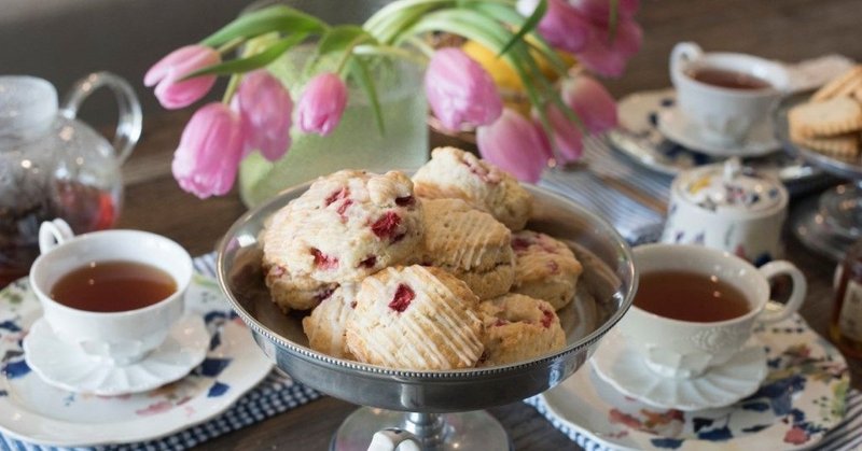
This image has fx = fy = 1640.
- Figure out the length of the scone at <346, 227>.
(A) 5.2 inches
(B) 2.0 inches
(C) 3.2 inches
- C
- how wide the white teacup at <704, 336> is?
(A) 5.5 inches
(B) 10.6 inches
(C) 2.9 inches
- C
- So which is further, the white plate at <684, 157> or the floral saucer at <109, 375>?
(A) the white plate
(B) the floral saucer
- A
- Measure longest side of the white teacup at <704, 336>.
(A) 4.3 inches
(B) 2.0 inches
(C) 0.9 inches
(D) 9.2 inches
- A
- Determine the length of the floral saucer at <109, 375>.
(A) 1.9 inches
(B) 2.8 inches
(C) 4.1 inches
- C
